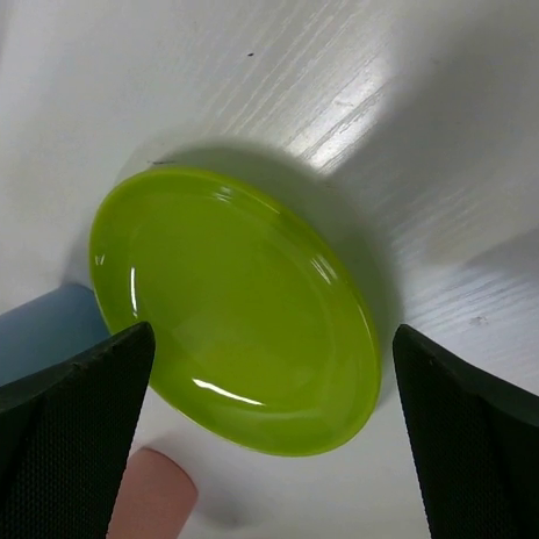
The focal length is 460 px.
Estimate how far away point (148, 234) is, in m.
0.21
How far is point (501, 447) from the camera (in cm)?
7.3
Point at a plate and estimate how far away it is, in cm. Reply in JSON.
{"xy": [235, 307], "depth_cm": 20.9}
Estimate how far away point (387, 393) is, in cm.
19.9
